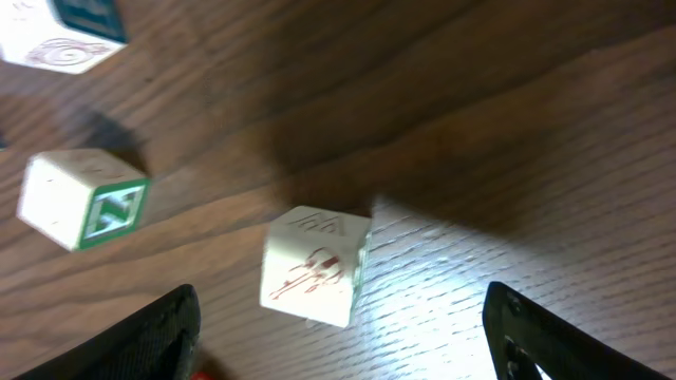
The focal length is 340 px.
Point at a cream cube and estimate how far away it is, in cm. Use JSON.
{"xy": [315, 264], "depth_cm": 11.0}
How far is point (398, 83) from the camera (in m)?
0.123
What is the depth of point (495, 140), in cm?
11.8
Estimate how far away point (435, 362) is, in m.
0.136
